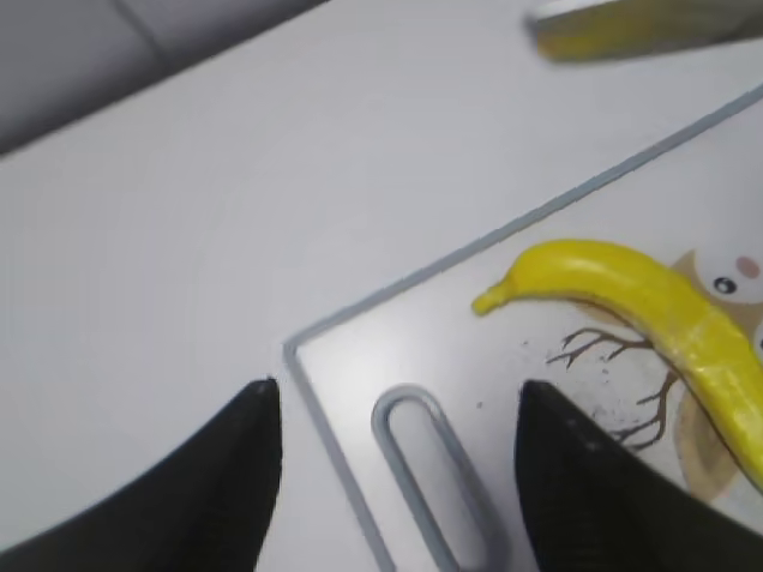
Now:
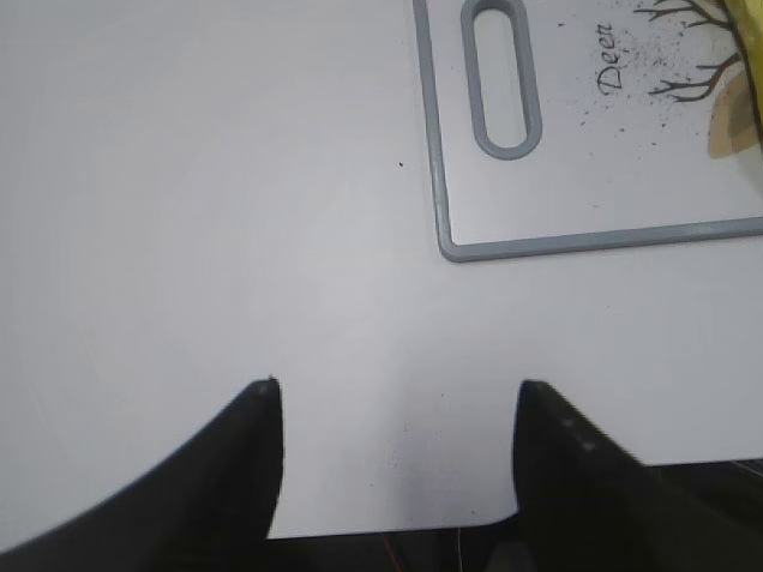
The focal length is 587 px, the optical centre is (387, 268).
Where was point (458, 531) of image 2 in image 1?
out of view
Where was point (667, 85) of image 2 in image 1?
[618, 436]
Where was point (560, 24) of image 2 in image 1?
[479, 404]
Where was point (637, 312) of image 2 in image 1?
out of view
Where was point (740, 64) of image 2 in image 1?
[679, 383]
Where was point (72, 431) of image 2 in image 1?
out of view
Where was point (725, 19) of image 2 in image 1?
[640, 339]
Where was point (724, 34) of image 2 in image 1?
[647, 354]
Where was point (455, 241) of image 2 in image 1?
out of view
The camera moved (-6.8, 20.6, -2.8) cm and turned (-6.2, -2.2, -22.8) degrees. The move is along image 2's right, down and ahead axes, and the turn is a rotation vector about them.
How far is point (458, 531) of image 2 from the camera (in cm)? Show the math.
In image 1: out of view, so can't triangulate
Estimated depth ≈ 31.6 cm
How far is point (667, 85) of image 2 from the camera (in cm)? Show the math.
In image 1: (618, 436)
Lens distortion: small
With the camera's turn undone = (618, 436) rotated by (6.2, 2.2, 22.8) degrees = (566, 451)
Shift in y = 451 − 85 = 366 px
Pixels from centre = 451 − 268 = 183 px
Depth = (focal length × move down − pixels from centre × move ahead) / shift = (587 × 20.6 − 183 × (-2.8)) / 366 = (12092.2 − (-512.4)) / 366 = 12604.6 / 366 = 34.4 cm
